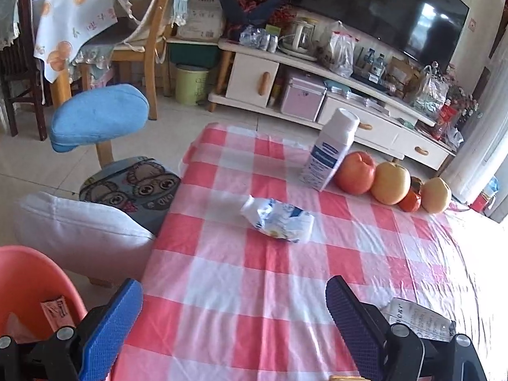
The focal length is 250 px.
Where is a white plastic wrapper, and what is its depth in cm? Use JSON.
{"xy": [278, 219], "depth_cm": 30.7}
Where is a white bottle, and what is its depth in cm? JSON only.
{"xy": [332, 146], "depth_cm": 33.4}
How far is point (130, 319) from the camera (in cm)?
9.3
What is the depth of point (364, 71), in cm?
119.1
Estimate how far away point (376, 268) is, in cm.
30.8
